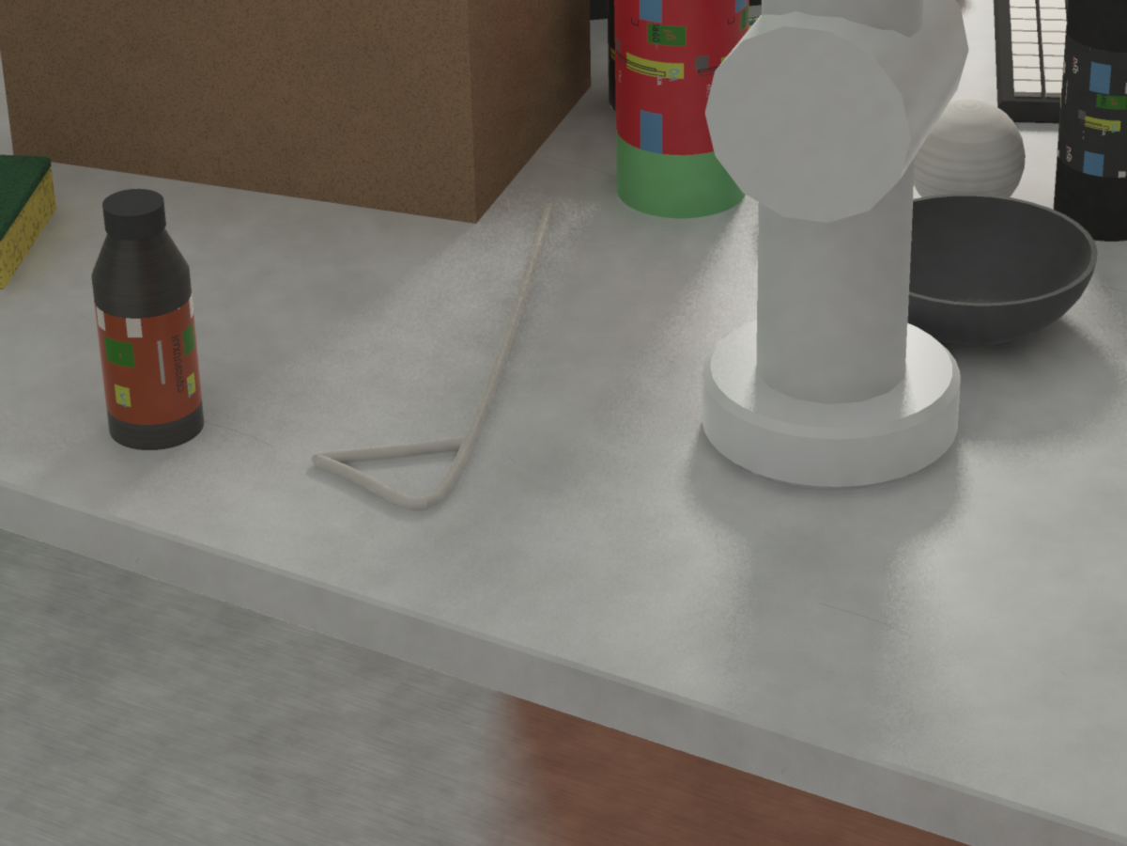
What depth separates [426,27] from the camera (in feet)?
5.418

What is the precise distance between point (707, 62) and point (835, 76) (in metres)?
0.319

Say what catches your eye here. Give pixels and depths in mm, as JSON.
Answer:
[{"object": "bottle", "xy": [146, 326], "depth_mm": 1459}, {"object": "bowl", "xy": [994, 267], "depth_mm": 1624}]

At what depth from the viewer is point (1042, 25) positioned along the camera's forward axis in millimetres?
1889

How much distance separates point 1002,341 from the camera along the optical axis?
1550 mm

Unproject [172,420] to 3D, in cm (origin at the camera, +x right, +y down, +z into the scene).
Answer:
(-19.6, -0.1, 148.9)

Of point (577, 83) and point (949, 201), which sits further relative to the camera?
point (577, 83)

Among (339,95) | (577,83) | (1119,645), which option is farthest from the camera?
(577,83)

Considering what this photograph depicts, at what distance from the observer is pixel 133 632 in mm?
2843

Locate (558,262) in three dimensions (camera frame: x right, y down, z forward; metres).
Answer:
(-0.003, -0.090, 1.661)

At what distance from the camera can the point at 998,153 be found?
1.658 metres

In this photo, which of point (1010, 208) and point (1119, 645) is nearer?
point (1119, 645)

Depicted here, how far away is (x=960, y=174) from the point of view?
1658 millimetres

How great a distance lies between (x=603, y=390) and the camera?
1.537 m

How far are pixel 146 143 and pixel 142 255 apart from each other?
322mm

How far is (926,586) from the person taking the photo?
4.513 ft

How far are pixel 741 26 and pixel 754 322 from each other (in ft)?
0.725

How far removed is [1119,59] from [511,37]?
347mm
